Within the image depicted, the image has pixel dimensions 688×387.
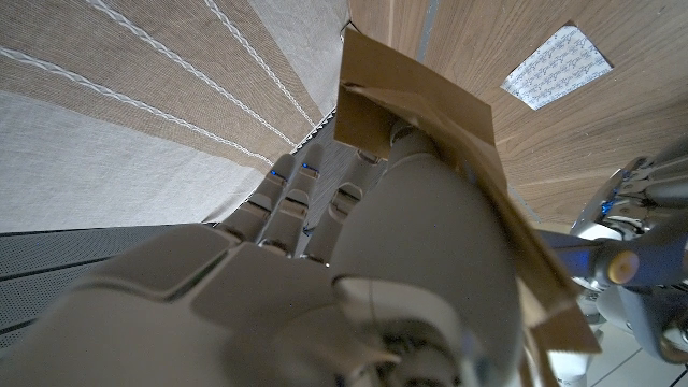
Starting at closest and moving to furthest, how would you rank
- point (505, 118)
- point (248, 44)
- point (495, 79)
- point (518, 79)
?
point (518, 79) → point (495, 79) → point (505, 118) → point (248, 44)

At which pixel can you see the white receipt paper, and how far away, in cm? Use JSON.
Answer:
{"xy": [557, 66], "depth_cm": 29.0}

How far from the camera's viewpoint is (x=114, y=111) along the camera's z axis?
0.419 metres

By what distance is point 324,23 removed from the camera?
62.0 centimetres

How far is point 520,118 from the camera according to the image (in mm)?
402

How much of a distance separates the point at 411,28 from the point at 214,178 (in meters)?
0.678

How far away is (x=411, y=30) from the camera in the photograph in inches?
19.23

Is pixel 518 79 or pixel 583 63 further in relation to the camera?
pixel 518 79

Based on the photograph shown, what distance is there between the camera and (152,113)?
46.9 cm

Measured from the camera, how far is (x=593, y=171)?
0.355 meters

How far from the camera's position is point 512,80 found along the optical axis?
36.1 centimetres

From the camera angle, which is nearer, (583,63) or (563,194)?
(583,63)

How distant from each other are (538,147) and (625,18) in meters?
0.228

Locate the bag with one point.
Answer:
(431, 128)

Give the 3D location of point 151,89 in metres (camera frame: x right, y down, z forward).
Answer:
(-0.360, -0.188, 0.436)

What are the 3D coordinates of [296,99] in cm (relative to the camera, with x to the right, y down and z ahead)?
(-16.8, -30.3, 76.7)

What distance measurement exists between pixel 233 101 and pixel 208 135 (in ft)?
0.353

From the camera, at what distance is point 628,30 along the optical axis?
218mm

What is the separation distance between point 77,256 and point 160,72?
1.191 m
